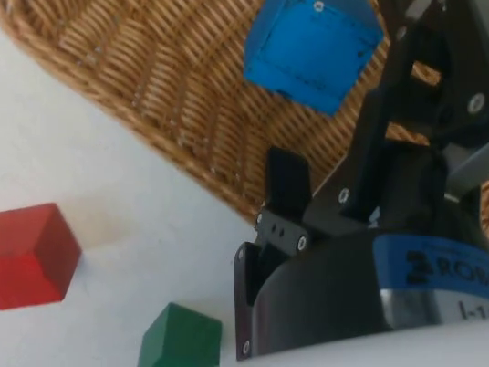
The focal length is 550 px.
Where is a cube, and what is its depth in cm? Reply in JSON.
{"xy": [311, 36], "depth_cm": 25.1}
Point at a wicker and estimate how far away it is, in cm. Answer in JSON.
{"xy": [143, 48], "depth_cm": 29.7}
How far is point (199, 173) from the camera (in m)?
0.30
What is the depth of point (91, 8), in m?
0.28
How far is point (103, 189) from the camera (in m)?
0.39
